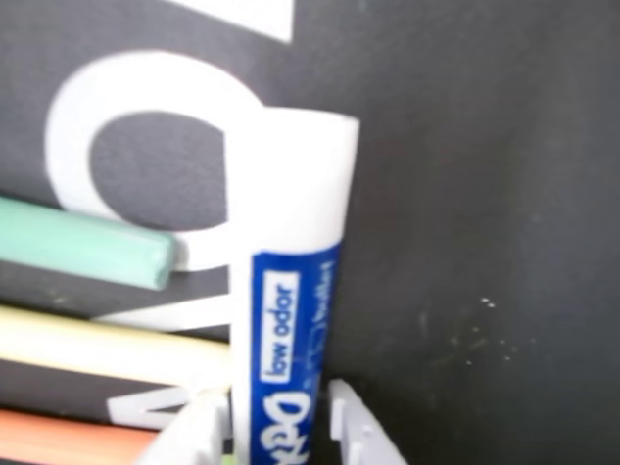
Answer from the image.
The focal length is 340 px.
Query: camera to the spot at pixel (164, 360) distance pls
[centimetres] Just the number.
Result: 6.7
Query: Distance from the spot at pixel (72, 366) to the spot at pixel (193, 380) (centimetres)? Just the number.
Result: 2.3
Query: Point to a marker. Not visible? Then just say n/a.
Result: (290, 242)
